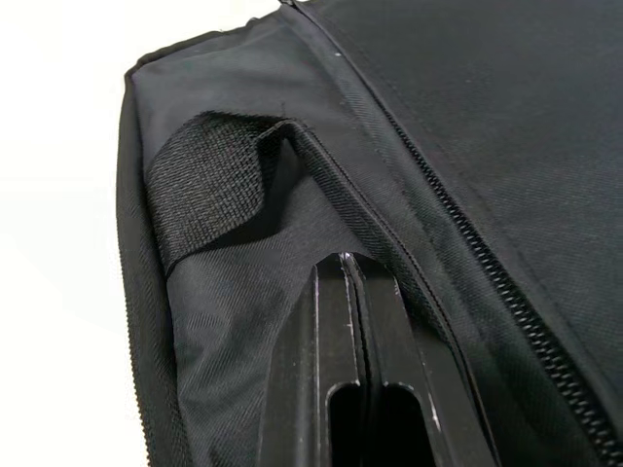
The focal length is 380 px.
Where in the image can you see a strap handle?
(204,190)

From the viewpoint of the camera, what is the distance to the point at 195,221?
113 millimetres

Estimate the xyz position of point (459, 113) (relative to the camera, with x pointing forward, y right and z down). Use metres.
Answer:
(0.120, 0.047, -0.038)

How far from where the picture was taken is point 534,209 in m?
0.097

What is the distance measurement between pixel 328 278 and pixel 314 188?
0.147 ft

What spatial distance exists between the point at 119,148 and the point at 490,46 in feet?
0.465

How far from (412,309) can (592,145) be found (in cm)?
8.1

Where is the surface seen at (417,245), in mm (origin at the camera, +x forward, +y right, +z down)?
(91, 25, 3)

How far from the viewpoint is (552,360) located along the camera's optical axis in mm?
71

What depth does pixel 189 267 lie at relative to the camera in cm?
11.0

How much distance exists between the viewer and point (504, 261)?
8.2 cm

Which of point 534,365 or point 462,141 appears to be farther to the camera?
point 462,141

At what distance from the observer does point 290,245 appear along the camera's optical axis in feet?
0.359

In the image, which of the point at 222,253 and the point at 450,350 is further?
the point at 222,253

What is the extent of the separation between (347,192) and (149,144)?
3.27 inches

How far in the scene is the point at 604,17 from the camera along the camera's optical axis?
136 millimetres

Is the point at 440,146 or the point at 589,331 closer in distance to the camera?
the point at 589,331

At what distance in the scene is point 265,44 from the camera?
16.3 centimetres
